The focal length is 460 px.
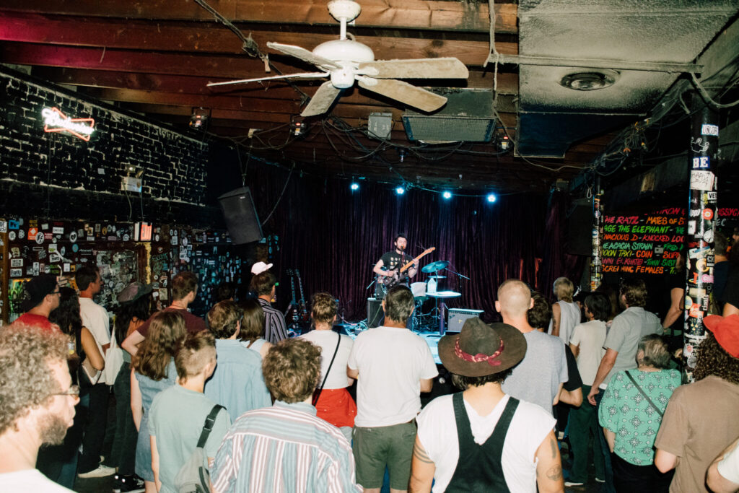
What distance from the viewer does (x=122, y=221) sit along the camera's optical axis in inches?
222

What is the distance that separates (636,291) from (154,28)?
449cm

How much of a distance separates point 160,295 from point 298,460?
5.32m

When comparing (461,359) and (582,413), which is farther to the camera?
(582,413)

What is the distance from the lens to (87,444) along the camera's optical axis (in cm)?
397

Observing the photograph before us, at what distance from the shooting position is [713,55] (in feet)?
9.71

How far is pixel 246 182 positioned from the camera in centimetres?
823

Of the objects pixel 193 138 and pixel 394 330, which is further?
pixel 193 138

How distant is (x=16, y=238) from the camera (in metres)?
4.30

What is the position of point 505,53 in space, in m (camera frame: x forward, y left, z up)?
(3.63, -1.07, 1.53)

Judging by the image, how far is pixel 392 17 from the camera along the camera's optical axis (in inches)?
122

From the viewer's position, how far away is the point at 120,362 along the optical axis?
3914mm

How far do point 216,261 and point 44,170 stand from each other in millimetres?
3193

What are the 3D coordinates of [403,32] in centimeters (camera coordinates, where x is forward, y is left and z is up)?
(345, -25, 161)

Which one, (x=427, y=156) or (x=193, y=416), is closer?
(x=193, y=416)

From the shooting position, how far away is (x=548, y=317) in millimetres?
3184

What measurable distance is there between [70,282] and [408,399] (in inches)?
157

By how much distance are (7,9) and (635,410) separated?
497cm

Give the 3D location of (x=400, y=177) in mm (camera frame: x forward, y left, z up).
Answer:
(9672, -646, 1458)

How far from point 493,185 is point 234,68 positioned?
23.0 feet

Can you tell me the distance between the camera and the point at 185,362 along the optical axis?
7.18 feet

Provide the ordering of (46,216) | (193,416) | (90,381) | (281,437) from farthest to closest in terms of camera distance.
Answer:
(46,216) → (90,381) → (193,416) → (281,437)

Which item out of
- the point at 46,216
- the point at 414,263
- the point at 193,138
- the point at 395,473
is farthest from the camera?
the point at 414,263
